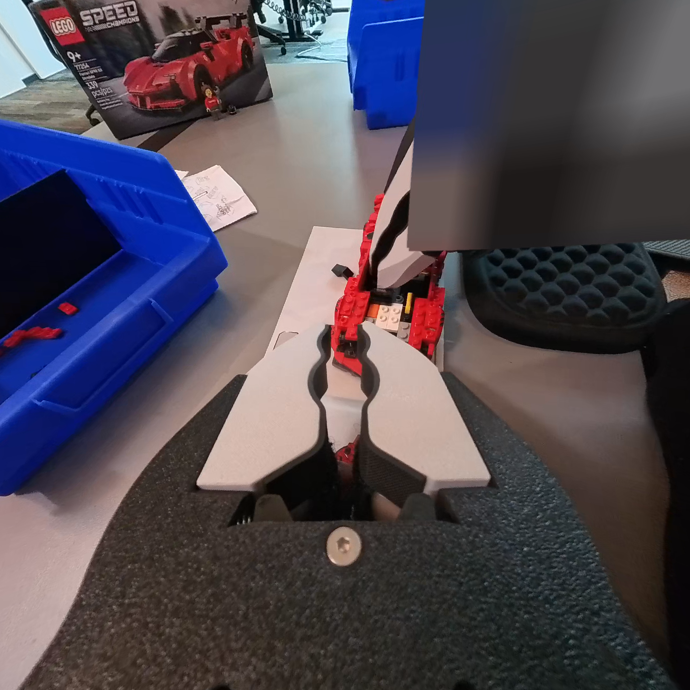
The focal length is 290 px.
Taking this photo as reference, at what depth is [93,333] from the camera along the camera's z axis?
17.0 cm

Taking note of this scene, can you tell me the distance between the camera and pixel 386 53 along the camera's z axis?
32.8cm

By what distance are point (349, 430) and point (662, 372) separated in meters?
0.189

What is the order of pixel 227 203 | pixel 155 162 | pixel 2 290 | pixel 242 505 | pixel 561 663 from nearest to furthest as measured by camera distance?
pixel 561 663
pixel 242 505
pixel 155 162
pixel 2 290
pixel 227 203

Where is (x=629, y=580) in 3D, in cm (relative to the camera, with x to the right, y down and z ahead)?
(12.8, 10.6, 13.0)

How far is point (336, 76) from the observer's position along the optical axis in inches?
21.02

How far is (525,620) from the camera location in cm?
4.1

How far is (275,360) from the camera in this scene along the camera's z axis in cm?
10.2

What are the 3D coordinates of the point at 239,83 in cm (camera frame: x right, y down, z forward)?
(-17.0, -42.1, 46.6)

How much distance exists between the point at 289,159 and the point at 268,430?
402mm

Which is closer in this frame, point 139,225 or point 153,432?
point 153,432

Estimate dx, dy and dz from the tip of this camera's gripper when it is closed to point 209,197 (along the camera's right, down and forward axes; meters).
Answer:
(-0.155, -0.161, 0.188)

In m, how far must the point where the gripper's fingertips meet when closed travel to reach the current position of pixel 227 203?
0.259

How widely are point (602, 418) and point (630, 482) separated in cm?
3.4

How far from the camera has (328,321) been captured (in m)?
0.224

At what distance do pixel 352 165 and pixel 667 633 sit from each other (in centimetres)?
43.0

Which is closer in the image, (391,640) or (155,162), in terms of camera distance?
(391,640)

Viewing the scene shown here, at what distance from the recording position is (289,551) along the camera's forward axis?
0.161 feet

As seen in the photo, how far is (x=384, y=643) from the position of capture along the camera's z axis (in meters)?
0.040

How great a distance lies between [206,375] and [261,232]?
0.164 metres

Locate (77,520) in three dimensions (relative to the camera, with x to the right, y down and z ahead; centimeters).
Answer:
(-15.1, 9.9, 16.3)

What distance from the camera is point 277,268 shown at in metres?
0.265

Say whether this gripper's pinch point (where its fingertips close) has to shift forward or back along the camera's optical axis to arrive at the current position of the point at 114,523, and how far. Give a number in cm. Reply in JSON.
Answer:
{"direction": "back", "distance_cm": 8.7}

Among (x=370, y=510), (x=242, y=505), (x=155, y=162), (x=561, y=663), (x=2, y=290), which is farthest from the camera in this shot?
(x=2, y=290)

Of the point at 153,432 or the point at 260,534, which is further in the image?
the point at 153,432

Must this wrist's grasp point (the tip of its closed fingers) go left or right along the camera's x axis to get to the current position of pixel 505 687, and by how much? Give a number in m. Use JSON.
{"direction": "right", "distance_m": 0.020}

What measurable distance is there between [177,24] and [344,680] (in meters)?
0.645
